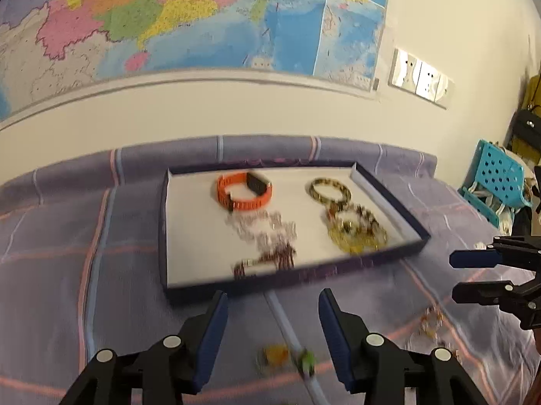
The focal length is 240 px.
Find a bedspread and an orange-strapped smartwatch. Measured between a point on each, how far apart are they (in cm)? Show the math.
Bedspread: at (84, 221), depth ≈ 22.4 cm
Orange-strapped smartwatch: at (256, 182), depth ≈ 29.5 cm
Offset in the image plane ≈ 21.5 cm
Depth offset = 29.5 - 22.4 = 7.1 cm
Distance = √(offset in the image plane² + depth offset²) = √(21.5² + 7.1²) = 22.6 cm
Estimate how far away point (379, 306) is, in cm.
20.3
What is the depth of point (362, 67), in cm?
33.5
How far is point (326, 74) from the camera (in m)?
0.331
